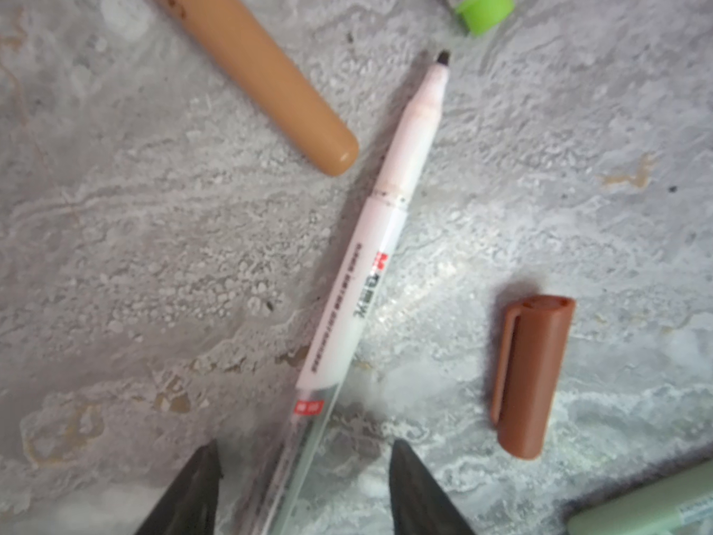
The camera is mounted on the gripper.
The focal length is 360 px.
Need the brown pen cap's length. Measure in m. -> 0.042
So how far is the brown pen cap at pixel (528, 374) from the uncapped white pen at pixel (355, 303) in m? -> 0.052
